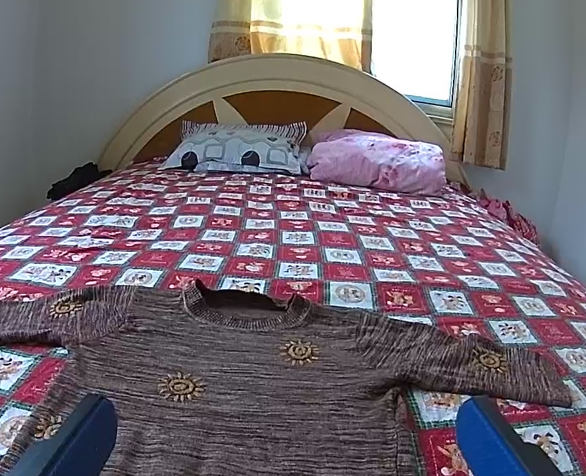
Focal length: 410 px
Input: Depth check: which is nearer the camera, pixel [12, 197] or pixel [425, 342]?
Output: pixel [425, 342]
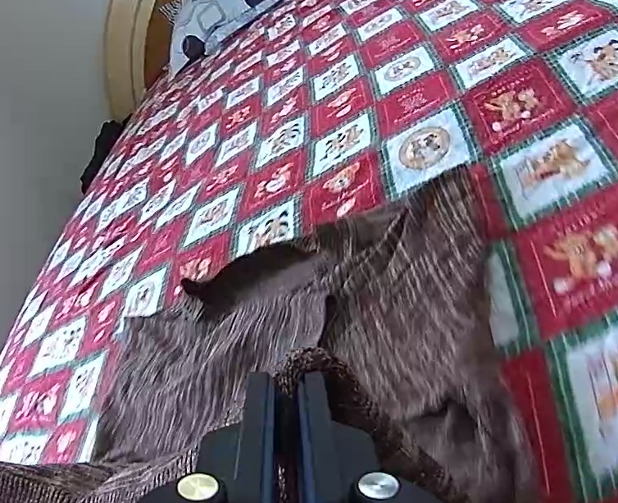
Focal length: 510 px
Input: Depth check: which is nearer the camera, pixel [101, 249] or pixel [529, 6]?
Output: pixel [529, 6]
